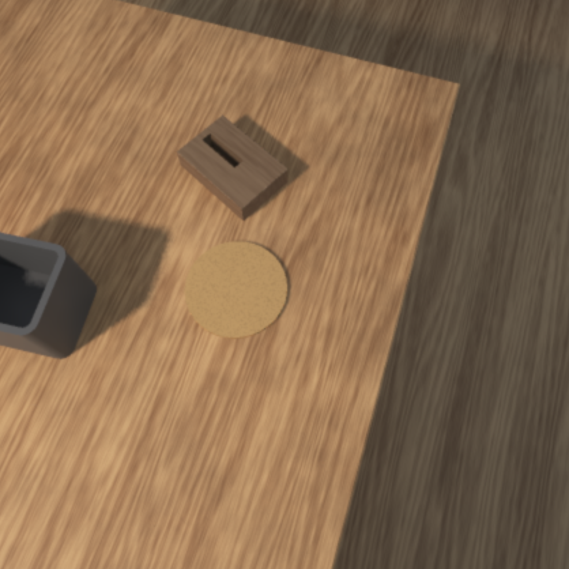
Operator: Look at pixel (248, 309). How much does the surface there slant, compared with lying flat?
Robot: 0 deg
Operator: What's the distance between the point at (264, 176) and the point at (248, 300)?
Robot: 12.3 centimeters
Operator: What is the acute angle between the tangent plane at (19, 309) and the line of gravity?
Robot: 90 deg
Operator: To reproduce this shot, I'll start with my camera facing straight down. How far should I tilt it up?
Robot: 21 deg
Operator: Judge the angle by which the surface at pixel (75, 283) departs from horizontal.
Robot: 90 deg
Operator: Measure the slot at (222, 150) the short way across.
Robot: 1.2 centimeters
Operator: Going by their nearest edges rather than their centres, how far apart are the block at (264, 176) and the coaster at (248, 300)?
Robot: 2.4 centimeters
